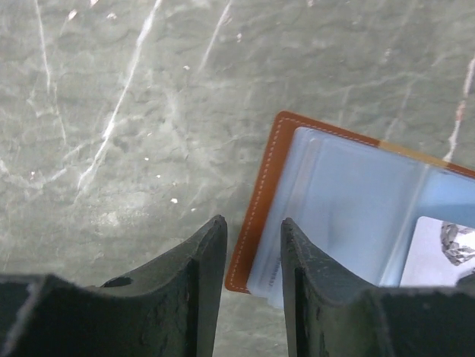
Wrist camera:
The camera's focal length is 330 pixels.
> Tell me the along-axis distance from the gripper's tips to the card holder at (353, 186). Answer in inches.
Around 1.3 inches.
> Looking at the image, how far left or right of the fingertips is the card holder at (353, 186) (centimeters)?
Right: 5.4 centimeters.
